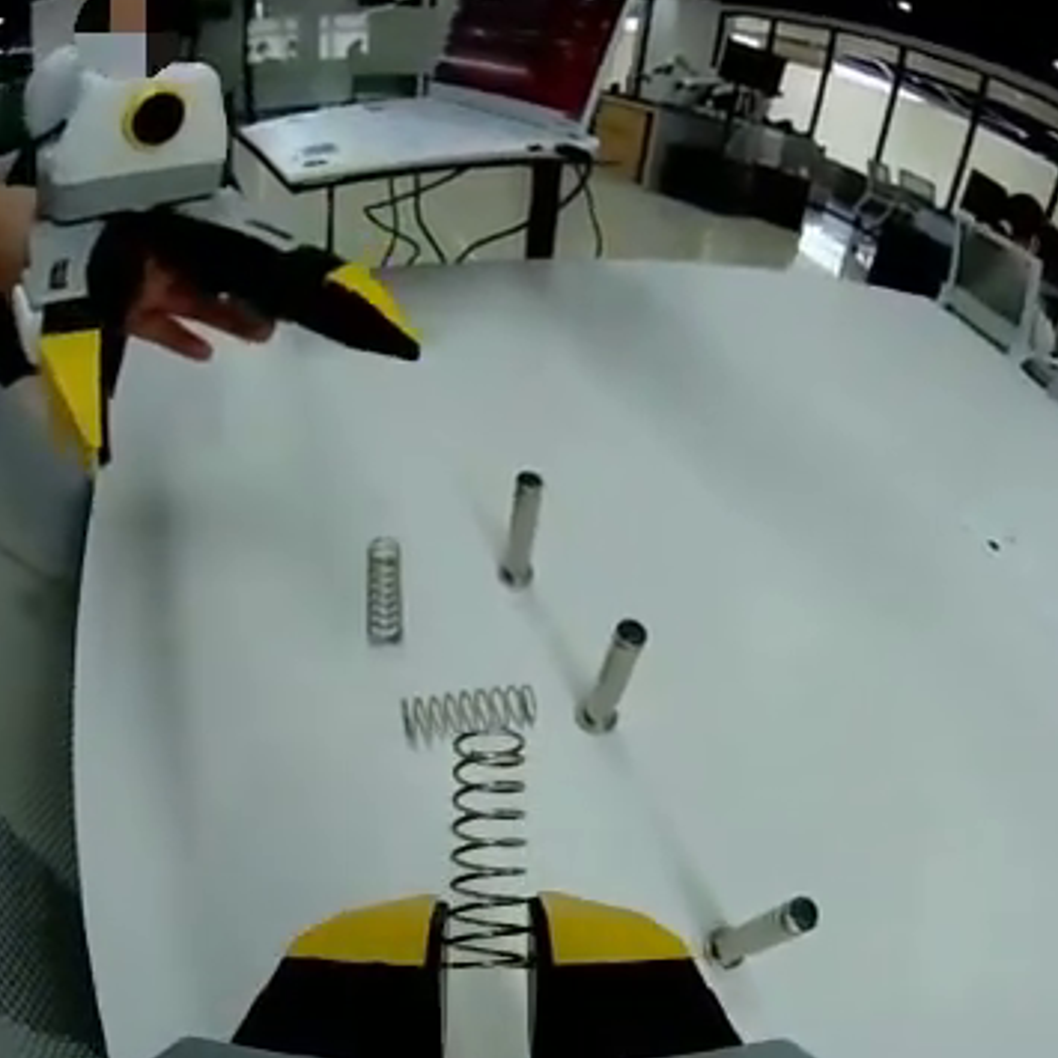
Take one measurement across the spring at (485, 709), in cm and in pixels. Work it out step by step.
Actual span ~ 5.4 cm
Edges: (403, 721), (536, 703)
Span in the image = sqrt((536 - 403)**2 + (721 - 703)**2) = 134 px
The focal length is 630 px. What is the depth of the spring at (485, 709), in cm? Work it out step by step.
Depth = focal length * actual span / span in the image = 630 * 5.4 / 134 = 25.4 cm
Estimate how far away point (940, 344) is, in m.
0.629
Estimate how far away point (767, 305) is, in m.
0.583
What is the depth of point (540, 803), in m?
0.230
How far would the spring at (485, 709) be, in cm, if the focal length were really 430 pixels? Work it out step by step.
Depth = focal length * actual span / span in the image = 430 * 5.4 / 134 = 17.3 cm
